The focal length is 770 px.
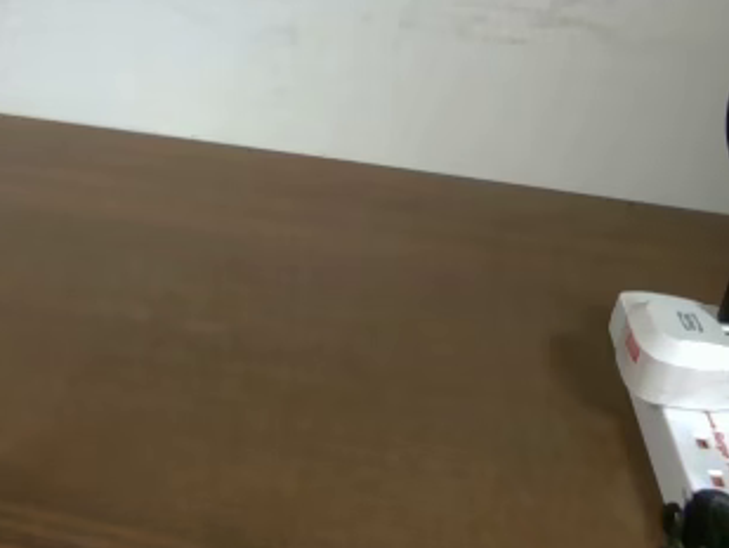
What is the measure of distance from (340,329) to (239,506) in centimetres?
13.7

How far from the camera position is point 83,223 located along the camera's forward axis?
0.491 meters

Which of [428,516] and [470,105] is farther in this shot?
[470,105]

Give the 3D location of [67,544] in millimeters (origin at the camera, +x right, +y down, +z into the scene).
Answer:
(-113, 102, 287)

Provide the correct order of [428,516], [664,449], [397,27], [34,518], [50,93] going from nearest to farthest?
[34,518], [428,516], [664,449], [397,27], [50,93]

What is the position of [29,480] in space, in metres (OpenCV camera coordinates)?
(-0.138, 0.085, 0.309)

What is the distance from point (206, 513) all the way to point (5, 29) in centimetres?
46.2

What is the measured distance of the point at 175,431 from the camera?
34.5 cm

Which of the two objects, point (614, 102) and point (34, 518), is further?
point (614, 102)

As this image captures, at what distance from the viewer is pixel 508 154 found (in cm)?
62.4

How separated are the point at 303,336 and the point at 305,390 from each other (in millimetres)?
45

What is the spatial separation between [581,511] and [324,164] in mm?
362

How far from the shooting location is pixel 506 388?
16.00 inches

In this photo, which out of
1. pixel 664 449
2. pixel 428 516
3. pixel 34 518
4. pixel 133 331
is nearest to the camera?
pixel 34 518

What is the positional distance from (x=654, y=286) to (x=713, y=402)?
0.167 meters

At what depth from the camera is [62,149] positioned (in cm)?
58.3

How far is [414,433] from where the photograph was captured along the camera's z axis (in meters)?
0.366

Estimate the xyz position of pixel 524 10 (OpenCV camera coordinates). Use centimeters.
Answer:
(11.8, -19.5, 56.6)

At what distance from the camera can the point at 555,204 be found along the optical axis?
0.614 meters

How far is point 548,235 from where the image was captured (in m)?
0.566

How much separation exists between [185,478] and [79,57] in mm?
409

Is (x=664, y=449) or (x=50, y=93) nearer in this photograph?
(x=664, y=449)

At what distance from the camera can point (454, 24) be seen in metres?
0.574
